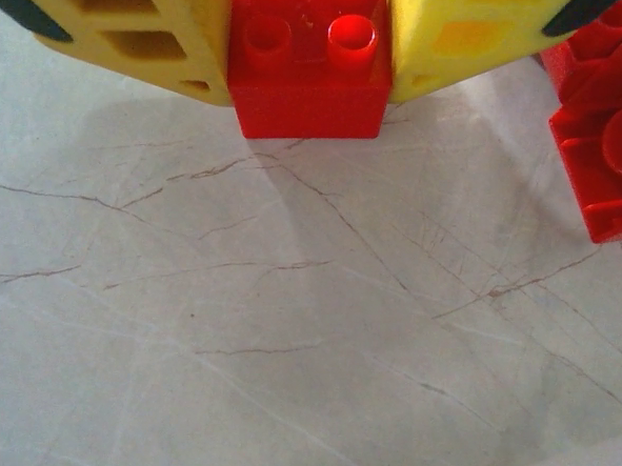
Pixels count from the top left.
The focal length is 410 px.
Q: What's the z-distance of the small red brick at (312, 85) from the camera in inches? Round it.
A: The small red brick at (312, 85) lies at roughly 3 inches from the camera.
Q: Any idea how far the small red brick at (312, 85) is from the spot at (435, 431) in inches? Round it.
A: The actual distance between the small red brick at (312, 85) and the spot at (435, 431) is close to 3 inches.
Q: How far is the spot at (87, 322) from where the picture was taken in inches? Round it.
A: The z-distance from the camera to the spot at (87, 322) is 3 inches.
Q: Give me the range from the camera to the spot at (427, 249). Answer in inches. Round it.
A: The spot at (427, 249) lies at roughly 3 inches from the camera.
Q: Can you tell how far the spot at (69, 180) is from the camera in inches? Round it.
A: Relative to the camera, the spot at (69, 180) sits at a depth of 4 inches.
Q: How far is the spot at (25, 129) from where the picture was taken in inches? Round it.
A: Seen from the camera, the spot at (25, 129) lies at a depth of 4 inches.
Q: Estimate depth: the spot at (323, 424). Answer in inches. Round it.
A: The depth of the spot at (323, 424) is 3 inches.
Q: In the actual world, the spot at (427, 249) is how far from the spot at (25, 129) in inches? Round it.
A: The vector from the spot at (427, 249) to the spot at (25, 129) has a length of 4 inches.
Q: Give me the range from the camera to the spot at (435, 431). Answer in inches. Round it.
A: The distance from the camera to the spot at (435, 431) comes out to 3 inches.
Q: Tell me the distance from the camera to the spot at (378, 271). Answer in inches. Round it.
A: In camera coordinates, the spot at (378, 271) has a depth of 3 inches.
